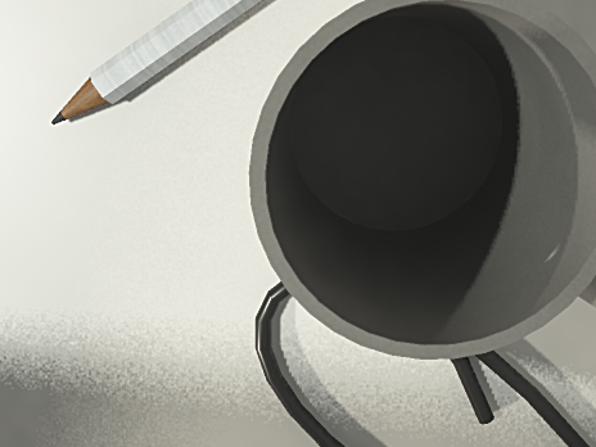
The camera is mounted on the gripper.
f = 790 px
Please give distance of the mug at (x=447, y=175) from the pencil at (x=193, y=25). Around 0.086 meters, point to point.
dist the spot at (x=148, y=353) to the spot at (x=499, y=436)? Roughly 0.120 meters.
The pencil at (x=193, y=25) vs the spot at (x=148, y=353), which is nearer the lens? The pencil at (x=193, y=25), it seems.
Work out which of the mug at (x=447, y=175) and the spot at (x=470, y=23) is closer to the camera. That's the spot at (x=470, y=23).
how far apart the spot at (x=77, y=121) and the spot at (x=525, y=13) My estimate is 0.150 meters.
